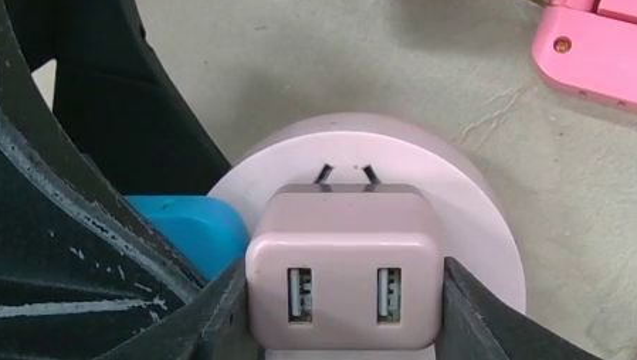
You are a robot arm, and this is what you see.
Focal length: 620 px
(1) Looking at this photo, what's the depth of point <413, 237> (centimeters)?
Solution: about 12.2 cm
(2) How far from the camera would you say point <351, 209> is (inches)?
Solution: about 5.4 in
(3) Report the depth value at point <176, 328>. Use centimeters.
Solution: about 9.8 cm
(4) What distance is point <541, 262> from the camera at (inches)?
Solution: about 8.2 in
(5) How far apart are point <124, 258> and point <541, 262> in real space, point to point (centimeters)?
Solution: about 14.0 cm
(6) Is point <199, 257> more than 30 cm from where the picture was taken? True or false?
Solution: false
